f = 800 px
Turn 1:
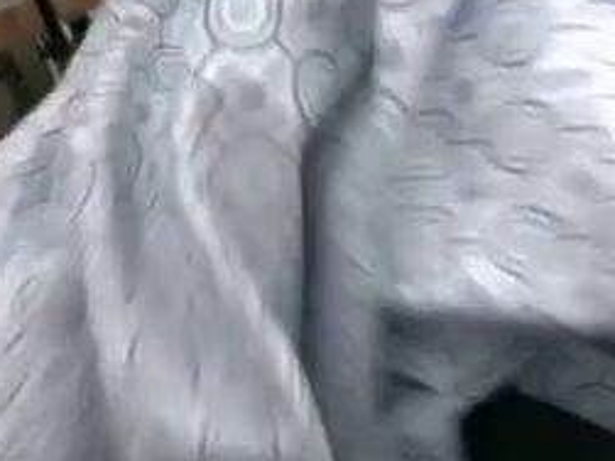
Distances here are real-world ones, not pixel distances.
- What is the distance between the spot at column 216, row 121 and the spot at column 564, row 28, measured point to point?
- about 37 mm
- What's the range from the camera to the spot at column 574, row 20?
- about 89 mm
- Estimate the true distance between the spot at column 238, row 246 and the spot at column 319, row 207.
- about 10 mm
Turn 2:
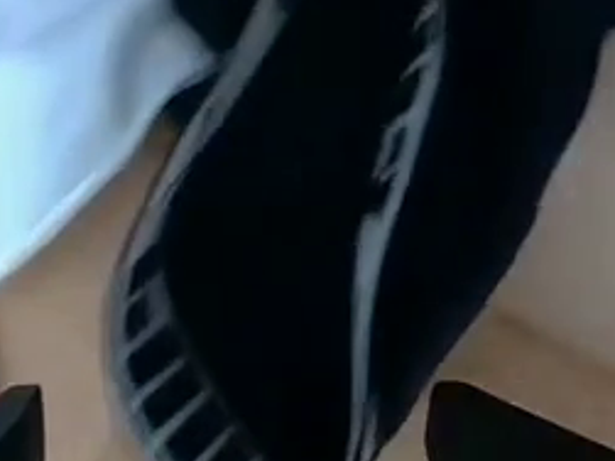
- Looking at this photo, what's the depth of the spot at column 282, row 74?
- about 145 mm
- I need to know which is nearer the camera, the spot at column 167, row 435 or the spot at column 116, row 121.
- the spot at column 167, row 435
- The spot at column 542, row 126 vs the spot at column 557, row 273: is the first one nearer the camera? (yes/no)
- yes
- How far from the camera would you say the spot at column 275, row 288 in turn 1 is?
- about 81 mm
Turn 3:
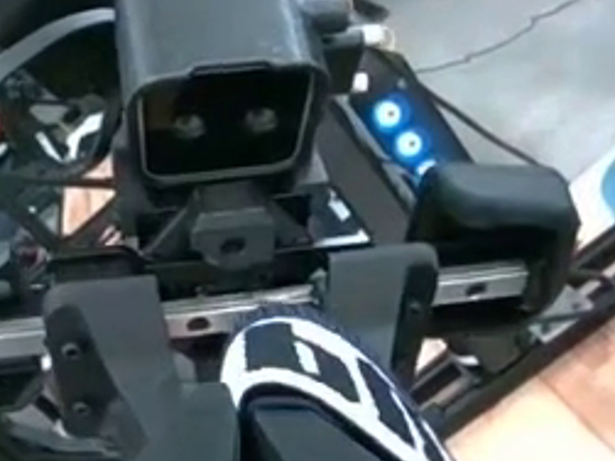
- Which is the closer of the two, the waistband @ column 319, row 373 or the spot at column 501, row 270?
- the waistband @ column 319, row 373
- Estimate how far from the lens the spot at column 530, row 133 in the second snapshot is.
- about 123 mm
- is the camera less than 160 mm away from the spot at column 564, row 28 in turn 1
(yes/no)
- yes
